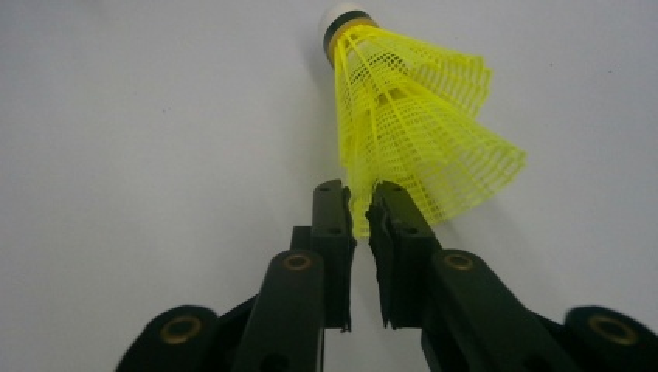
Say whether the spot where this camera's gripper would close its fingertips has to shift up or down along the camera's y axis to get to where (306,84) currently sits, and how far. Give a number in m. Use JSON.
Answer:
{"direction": "up", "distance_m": 0.057}

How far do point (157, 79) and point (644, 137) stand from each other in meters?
0.252

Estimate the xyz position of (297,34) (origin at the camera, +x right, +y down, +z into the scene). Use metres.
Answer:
(-0.016, -0.079, 0.175)

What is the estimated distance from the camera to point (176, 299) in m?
0.132

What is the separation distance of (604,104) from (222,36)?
20.7 cm

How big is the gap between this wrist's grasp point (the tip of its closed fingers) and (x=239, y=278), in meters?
0.060

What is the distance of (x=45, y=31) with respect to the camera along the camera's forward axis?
161 millimetres

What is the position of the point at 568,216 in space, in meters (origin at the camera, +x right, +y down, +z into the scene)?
(0.115, 0.015, 0.161)

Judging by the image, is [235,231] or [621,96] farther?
[621,96]

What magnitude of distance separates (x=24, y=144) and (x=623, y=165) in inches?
11.18

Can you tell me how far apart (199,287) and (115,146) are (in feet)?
0.240

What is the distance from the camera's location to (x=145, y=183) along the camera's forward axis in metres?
0.144

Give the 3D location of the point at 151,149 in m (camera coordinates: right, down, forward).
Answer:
(-0.079, -0.016, 0.149)

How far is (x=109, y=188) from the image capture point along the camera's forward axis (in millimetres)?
142

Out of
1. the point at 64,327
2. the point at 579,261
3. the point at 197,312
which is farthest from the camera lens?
the point at 579,261

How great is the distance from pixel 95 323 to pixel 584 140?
239 millimetres

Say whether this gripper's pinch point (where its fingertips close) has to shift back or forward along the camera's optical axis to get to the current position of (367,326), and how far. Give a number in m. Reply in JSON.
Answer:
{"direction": "forward", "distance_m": 0.024}

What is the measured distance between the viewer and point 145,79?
15.9cm

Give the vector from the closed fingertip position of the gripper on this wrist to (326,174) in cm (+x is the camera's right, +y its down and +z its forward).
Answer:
(-1.0, -1.2, 4.2)

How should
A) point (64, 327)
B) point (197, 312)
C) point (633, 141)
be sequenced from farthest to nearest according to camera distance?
point (633, 141), point (64, 327), point (197, 312)

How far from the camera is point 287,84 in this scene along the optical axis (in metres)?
0.166

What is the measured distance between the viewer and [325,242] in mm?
75

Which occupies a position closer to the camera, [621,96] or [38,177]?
[38,177]

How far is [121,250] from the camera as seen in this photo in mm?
135

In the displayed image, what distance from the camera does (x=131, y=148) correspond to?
14.8cm

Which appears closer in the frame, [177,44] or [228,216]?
[228,216]

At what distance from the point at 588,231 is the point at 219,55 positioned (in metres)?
0.198
